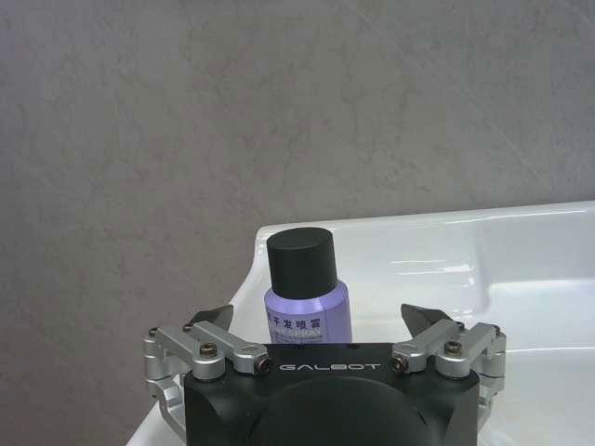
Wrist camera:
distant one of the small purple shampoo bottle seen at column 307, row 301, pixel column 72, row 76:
pixel column 72, row 76
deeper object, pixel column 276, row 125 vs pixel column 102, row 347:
pixel column 102, row 347
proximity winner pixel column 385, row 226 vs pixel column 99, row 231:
pixel column 385, row 226
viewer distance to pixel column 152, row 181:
0.409m
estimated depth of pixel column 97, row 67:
0.379m
